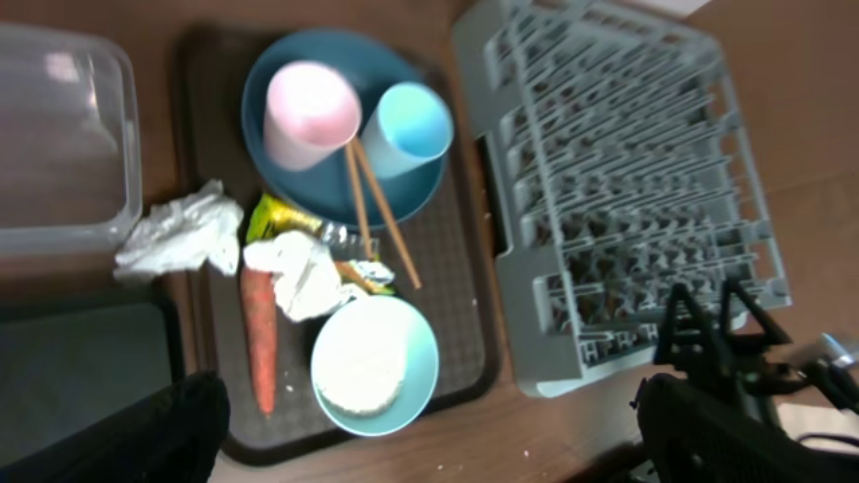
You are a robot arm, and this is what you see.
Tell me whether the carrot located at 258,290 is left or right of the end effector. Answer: left
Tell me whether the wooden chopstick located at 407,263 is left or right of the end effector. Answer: left
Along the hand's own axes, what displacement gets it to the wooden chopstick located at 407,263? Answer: 0.023 m left, then 0.118 m down, then 0.275 m forward
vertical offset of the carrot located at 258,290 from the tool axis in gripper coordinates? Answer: 0.124 m down
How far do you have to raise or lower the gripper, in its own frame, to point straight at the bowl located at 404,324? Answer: 0.184 m down
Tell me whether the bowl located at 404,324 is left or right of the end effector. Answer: left
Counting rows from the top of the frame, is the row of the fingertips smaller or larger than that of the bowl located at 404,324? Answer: larger
